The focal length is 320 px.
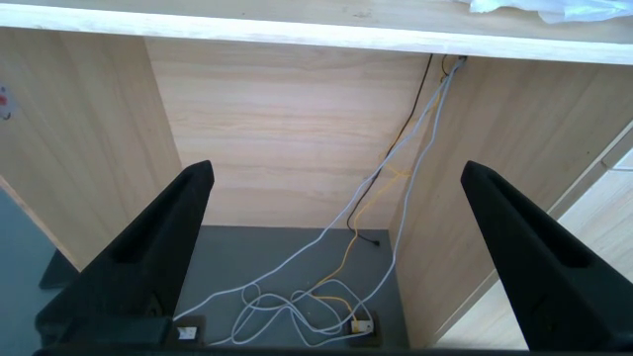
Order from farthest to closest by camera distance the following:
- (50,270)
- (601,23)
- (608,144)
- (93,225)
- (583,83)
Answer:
(50,270) > (93,225) > (583,83) > (608,144) > (601,23)

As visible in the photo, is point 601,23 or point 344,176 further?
point 344,176

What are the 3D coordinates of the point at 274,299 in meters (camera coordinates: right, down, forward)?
(-0.145, 0.384, 1.124)

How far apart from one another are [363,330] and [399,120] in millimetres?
671

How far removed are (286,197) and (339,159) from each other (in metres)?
0.255

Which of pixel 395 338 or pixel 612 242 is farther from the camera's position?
pixel 395 338

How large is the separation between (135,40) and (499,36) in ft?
2.534

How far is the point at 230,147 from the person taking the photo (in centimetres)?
102.6

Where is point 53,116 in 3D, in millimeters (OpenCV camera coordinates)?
(-396, -105, 498)

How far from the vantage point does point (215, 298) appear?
3.667ft

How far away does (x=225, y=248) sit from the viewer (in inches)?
48.59

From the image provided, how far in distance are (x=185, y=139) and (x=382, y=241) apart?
0.789 meters

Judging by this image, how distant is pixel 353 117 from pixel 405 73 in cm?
18.1

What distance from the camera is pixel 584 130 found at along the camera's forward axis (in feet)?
1.535

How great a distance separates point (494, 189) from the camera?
10.9 centimetres

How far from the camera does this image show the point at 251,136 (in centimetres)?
99.5

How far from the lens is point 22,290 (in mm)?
1007

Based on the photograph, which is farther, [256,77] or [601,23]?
[256,77]

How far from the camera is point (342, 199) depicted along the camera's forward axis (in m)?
1.196

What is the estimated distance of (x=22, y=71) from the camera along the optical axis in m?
0.445

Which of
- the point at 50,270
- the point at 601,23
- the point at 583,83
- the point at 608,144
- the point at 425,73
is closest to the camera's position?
the point at 601,23

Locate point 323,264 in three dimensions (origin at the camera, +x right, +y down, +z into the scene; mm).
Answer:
(24, 288, 1212)

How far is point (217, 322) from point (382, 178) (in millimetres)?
715
